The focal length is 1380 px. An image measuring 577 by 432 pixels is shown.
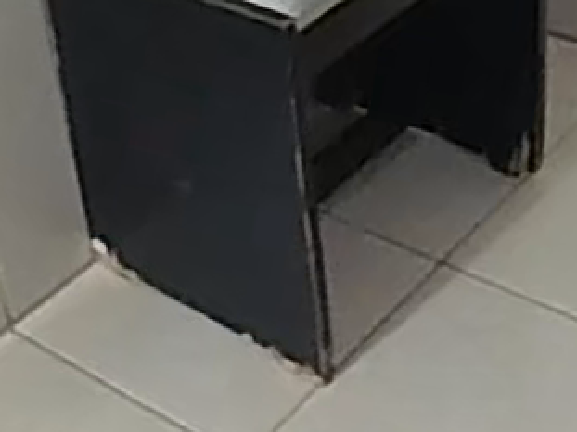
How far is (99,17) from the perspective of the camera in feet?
5.15

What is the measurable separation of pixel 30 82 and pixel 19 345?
1.095ft

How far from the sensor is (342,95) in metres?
1.74

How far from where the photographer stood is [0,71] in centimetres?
158.3

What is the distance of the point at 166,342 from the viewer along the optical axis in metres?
1.71

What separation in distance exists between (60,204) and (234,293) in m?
0.26

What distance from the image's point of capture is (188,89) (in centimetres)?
154.1

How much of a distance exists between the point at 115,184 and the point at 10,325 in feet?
0.72

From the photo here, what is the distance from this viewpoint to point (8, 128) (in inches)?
63.94

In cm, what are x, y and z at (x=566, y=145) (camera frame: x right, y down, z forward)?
(41.0, -10.5, 206.5)

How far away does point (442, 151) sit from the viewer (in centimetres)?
194.4

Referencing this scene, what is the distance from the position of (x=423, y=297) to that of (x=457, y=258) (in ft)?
0.32

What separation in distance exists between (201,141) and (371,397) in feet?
1.19

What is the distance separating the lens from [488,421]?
162.2cm

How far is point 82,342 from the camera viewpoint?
1719 mm

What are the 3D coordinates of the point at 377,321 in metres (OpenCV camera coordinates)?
(0.111, 0.132, 1.746)

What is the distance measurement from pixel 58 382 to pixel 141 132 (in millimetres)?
315

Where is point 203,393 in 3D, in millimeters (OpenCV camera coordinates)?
(-101, 210, 1644)
